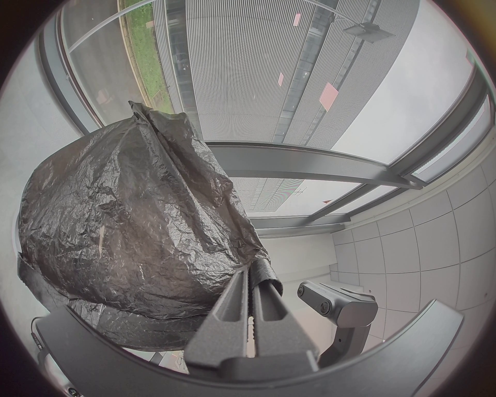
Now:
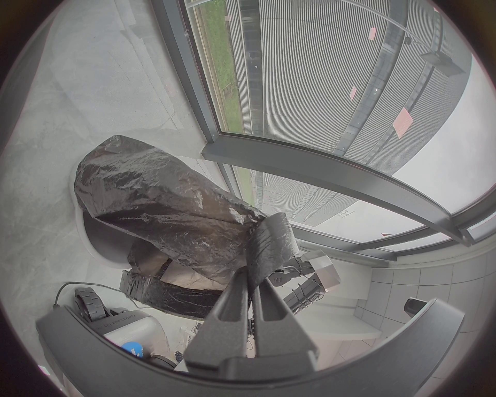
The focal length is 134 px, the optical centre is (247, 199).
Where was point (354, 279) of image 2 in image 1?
[318, 249]
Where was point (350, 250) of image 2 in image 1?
[302, 225]
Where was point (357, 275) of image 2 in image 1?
[320, 244]
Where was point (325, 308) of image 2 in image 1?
[301, 283]
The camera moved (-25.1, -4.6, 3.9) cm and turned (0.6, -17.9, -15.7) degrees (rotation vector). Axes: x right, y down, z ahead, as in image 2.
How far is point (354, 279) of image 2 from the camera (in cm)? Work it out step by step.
Same point in image 1: (318, 249)
Lens distortion: too large to triangulate
Depth ≈ 200.8 cm
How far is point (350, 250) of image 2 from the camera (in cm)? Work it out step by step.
Same point in image 1: (302, 225)
Lens distortion: too large to triangulate
Depth ≈ 176.1 cm
